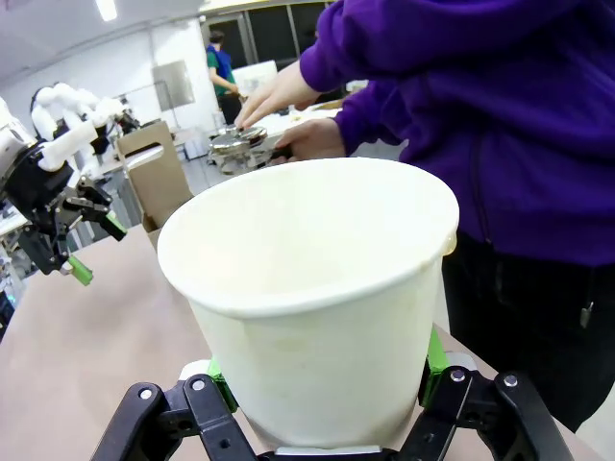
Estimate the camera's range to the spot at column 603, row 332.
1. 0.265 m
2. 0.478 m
1. 0.265 m

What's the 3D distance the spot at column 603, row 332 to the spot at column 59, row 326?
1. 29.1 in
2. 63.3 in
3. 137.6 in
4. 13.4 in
1. 29.1 in

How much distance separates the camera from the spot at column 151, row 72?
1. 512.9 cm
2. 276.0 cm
1. 512.9 cm

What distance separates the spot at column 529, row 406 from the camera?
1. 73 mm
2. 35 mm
1. 73 mm

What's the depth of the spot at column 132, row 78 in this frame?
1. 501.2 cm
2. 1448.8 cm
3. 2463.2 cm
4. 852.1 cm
1. 501.2 cm

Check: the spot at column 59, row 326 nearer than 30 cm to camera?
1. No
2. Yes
1. No

